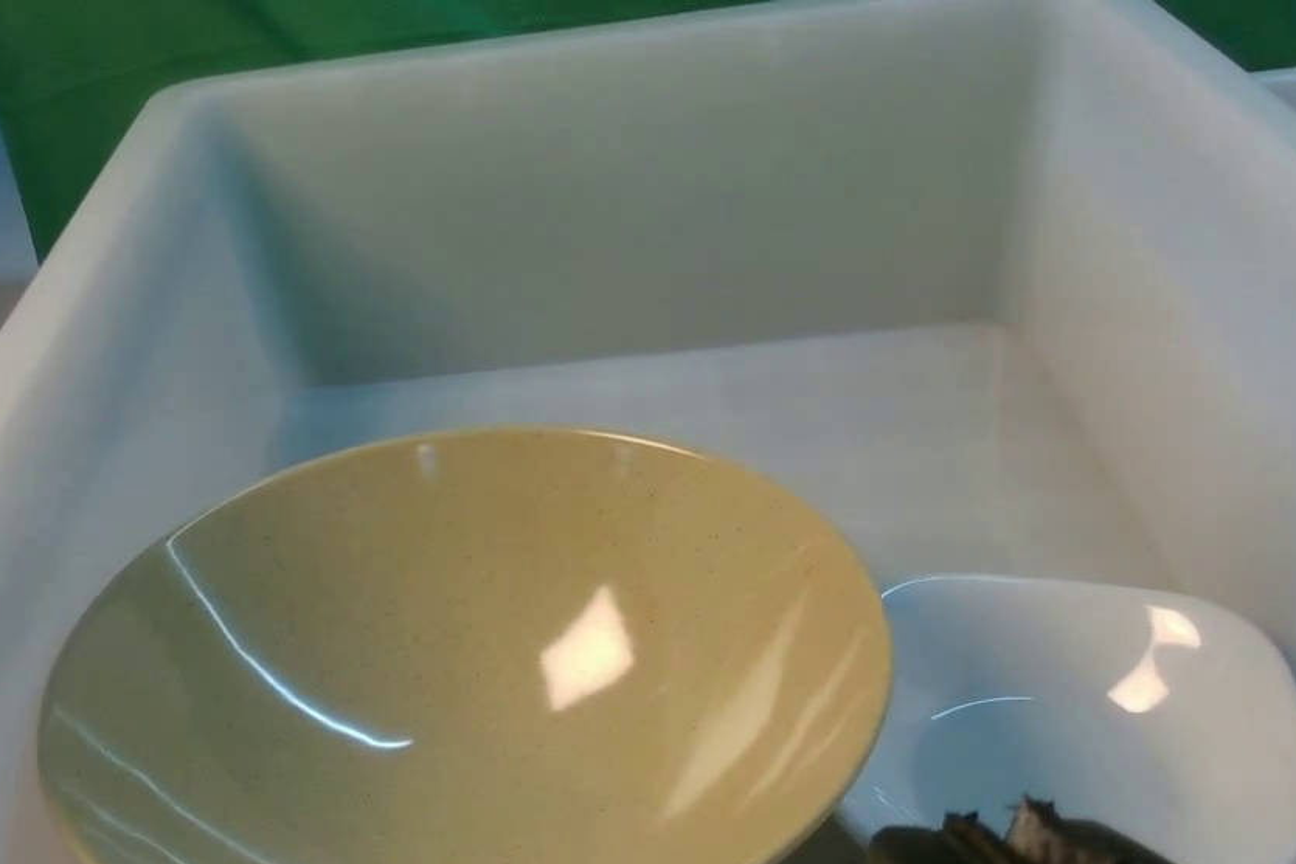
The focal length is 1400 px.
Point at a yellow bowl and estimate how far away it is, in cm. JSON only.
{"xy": [464, 703], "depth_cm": 44.5}
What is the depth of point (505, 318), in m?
0.64
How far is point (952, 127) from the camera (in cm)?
58.4
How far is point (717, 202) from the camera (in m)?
0.61
